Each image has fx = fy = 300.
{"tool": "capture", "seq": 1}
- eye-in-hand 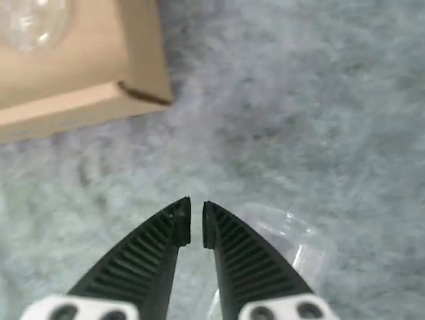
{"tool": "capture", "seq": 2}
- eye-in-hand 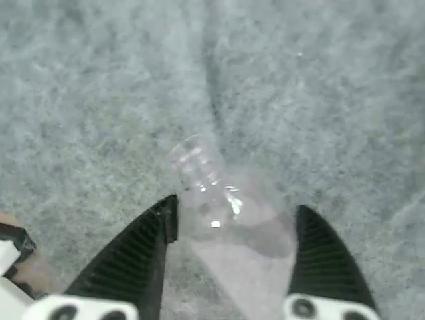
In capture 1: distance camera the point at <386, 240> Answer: 13.8 centimetres
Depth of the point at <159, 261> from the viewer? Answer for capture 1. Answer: 9.5 centimetres
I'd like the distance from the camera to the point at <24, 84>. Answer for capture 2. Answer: 12.2 centimetres
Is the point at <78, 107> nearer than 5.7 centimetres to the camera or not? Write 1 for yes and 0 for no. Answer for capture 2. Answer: 0
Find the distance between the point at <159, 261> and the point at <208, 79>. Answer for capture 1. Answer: 8.6 centimetres
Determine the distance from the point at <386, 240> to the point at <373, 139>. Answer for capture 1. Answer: 4.6 centimetres
